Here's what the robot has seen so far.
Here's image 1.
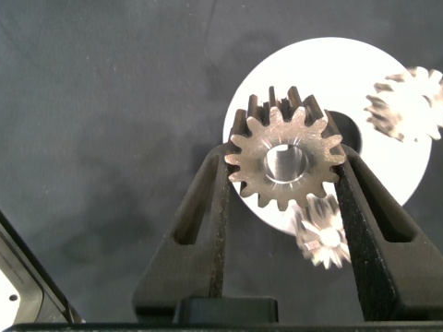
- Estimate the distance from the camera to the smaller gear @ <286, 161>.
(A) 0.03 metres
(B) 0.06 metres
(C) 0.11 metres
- (C)
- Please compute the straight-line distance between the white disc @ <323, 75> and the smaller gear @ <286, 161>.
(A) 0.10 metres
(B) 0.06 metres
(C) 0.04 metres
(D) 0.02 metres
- (A)
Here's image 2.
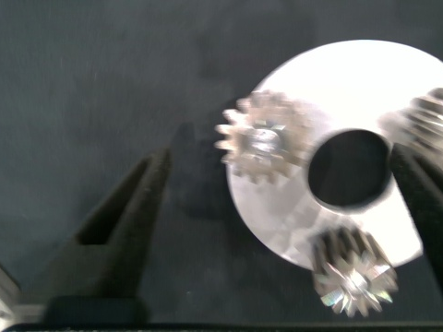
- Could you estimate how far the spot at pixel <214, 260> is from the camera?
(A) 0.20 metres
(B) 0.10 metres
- (A)
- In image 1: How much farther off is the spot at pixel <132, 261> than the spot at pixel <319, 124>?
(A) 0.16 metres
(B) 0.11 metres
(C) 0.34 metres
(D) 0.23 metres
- (A)
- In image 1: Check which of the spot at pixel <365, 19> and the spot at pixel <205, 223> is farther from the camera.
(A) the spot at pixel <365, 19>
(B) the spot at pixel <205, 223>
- (A)
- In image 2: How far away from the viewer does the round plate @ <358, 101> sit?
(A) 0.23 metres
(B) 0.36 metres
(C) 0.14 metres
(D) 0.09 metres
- (C)
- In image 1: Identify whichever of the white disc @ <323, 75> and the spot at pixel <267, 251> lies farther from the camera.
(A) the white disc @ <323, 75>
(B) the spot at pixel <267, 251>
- (B)
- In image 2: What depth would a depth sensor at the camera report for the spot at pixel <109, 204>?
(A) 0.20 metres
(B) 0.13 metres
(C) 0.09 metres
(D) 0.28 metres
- (C)
